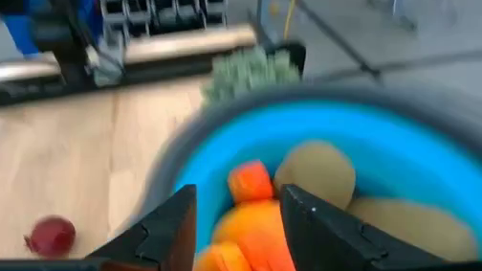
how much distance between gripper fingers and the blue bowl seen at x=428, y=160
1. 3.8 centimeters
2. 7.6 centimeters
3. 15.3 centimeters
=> 3
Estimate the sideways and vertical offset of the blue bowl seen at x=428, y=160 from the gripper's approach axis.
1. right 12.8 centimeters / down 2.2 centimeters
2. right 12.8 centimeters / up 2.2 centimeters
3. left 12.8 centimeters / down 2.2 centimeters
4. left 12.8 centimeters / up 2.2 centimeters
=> 1
